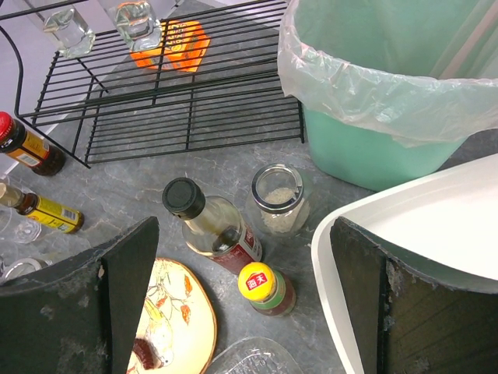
Q1. A box must be placed so both the gold cap seen at (11, 195) and the sauce bottle seen at (216, 233) are to its left in the image. Which one should it sit just beside, the sauce bottle seen at (216, 233) or the gold cap seen at (11, 195)?
A1. The sauce bottle.

Q2. If the sauce bottle seen at (216, 233) were mistakenly moved to exactly where the gold cap seen at (11, 195) is, would it shift to the right or left?
A2. Left.

Q3. If you spun the picture half a turn, which of the yellow-capped bottle seen at (267, 287) or the gold cap seen at (11, 195) would sit lower in the frame?
A3. The gold cap.

Q4. If the gold cap seen at (11, 195) and the yellow-capped bottle seen at (267, 287) were towed in a line straight toward the camera, would the yellow-capped bottle seen at (267, 287) be in front?
A4. Yes.

Q5. A list sorted from nearest to farthest from the camera puts the sauce bottle seen at (216, 233) before the gold cap seen at (11, 195). Is that order wrong or correct?
A5. Correct.

